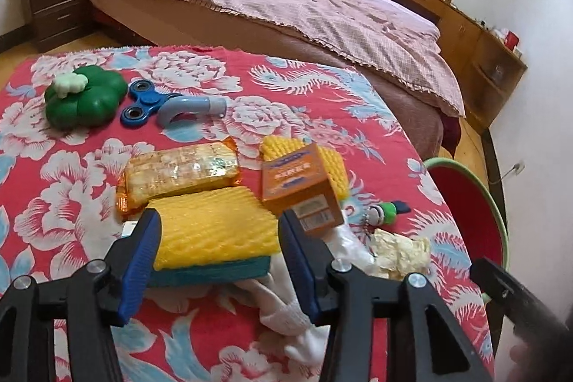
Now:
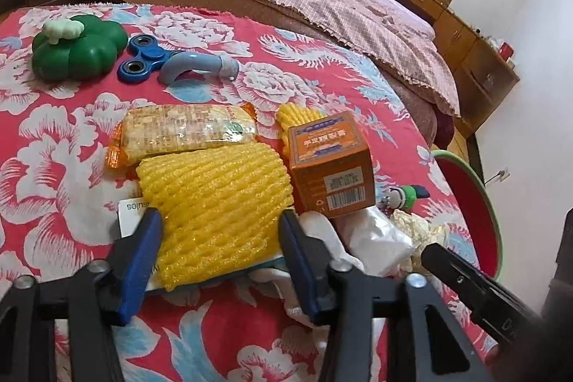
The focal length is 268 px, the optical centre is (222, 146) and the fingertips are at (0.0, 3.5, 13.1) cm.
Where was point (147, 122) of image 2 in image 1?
[145, 169]
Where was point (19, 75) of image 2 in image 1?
[36, 123]
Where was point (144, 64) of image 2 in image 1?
[143, 109]
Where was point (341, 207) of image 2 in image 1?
[312, 229]
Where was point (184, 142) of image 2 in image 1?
[177, 182]
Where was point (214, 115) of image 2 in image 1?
[200, 155]
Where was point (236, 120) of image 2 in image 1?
[219, 156]
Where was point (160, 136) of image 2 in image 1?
[157, 180]
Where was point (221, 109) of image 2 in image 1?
[206, 148]
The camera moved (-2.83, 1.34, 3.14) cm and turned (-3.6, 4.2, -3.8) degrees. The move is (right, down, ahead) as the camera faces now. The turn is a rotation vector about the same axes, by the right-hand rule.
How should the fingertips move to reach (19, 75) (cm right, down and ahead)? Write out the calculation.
Match in image 1: (36, 123)
Lens distortion: too large to triangulate
Estimated depth ≈ 18.9 cm
Right of the camera ≈ -18.9 cm
Down from the camera ≈ -6.5 cm
From the fingertips = (right, down, depth) - fingertips = (-18.9, -6.5, 18.9) - (0.0, 3.5, 13.1) = (-18.9, -10.0, 5.8) cm
If I closed now, would that point be between the fingertips? no
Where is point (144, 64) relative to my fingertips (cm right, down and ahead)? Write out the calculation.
Match in image 1: (143, 109)
Lens distortion: small
Corrected for the turn = (143, 109) rotated by (3.6, -4.2, 3.8) degrees = (123, 84)
Parallax in x = 123 - 144 = -21 px
Pixels from centre = 123 - 222 = -99 px
Depth = (focal length * move right - pixels from centre * move ahead) / parallax = (268 * (-2.83) - (-99) * 3.14) / (-21) = (-758.44 - (-310.86)) / (-21) = -447.58 / (-21) = 21.3 cm
Right of the camera ≈ -6.6 cm
Down from the camera ≈ -6.9 cm
From the fingertips = (right, down, depth) - fingertips = (-6.6, -6.9, 21.3) - (0.0, 3.5, 13.1) = (-6.6, -10.4, 8.2) cm
If I closed now, would that point be between the fingertips? no
